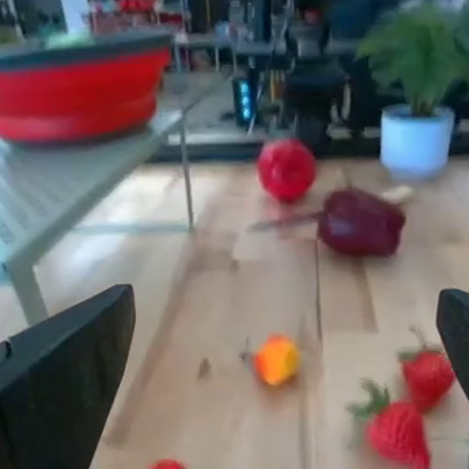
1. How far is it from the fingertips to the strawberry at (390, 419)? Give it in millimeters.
The strawberry at (390, 419) is located 182 millimeters from the end effector's fingertips.
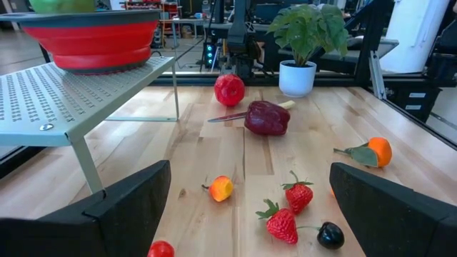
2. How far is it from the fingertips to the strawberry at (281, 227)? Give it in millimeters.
The strawberry at (281, 227) is located 170 millimeters from the end effector's fingertips.
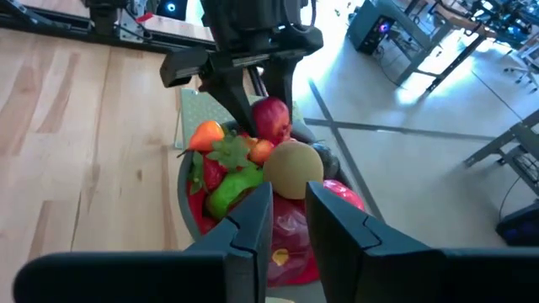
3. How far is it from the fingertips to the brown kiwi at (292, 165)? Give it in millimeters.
The brown kiwi at (292, 165) is located 116 millimeters from the end effector's fingertips.
